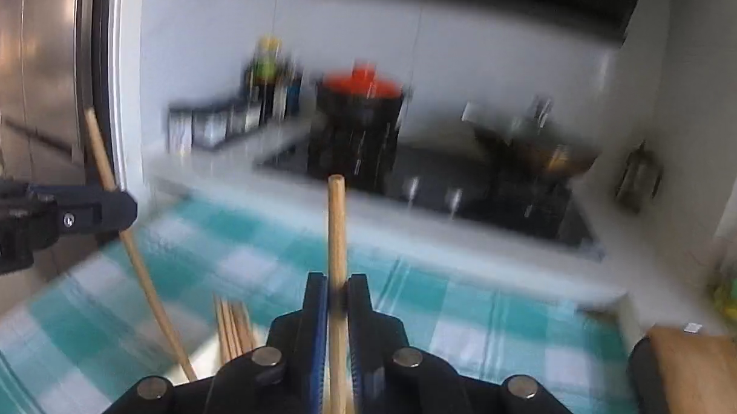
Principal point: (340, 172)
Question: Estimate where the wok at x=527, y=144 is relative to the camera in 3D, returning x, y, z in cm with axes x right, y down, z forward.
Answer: (37.1, -7.7, 64.5)

